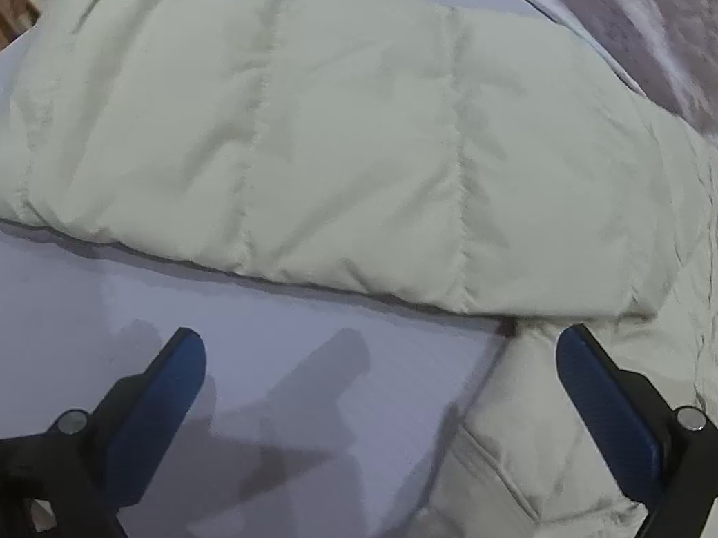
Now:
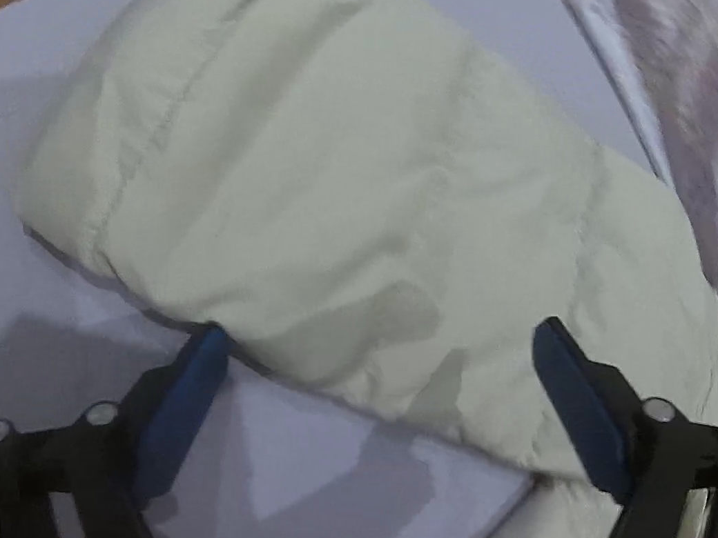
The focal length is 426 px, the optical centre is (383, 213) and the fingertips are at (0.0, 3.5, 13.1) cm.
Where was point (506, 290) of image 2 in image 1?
[363, 142]
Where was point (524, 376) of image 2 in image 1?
[411, 210]
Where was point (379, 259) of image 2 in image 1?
[223, 147]
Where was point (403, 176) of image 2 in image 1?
[225, 81]
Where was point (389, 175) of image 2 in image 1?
[215, 85]
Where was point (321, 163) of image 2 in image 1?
[157, 94]
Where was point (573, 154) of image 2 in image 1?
[415, 21]
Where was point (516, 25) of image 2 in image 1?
out of view
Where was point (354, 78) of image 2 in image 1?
[173, 32]
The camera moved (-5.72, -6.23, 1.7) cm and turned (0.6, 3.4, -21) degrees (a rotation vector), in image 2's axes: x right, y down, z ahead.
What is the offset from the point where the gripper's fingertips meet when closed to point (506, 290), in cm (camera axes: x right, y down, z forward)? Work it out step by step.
Same point in image 1: (363, 142)
Lens distortion: small
Corrected for the turn = (363, 142) rotated by (-0.6, -3.4, 21) degrees = (364, 139)
Shift in y = 139 - 290 = -151 px
Pixels from centre = 139 - 213 = -74 px
Depth = (focal length * move down - pixels from centre * move ahead) / shift = (426 * (-6.23) - (-74) * 1.7) / (-151) = (-2653.98 - (-125.8)) / (-151) = -2528.18 / (-151) = 16.7 cm
Right of the camera ~ 5.0 cm
Down from the camera ~ 3.1 cm
From the fingertips = (right, down, depth) - fingertips = (5.0, 3.1, 16.7) - (0.0, 3.5, 13.1) = (5.0, -0.4, 3.6) cm
Between the fingers? no
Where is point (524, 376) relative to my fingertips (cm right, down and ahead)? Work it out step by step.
Same point in image 1: (411, 210)
Lens distortion: too large to triangulate
Estimated depth ~ 16.1 cm
Right of the camera ~ 5.9 cm
Down from the camera ~ 6.8 cm
From the fingertips = (right, down, depth) - fingertips = (5.9, 6.8, 16.1) - (0.0, 3.5, 13.1) = (5.9, 3.3, 3.0) cm
Between the fingers? no
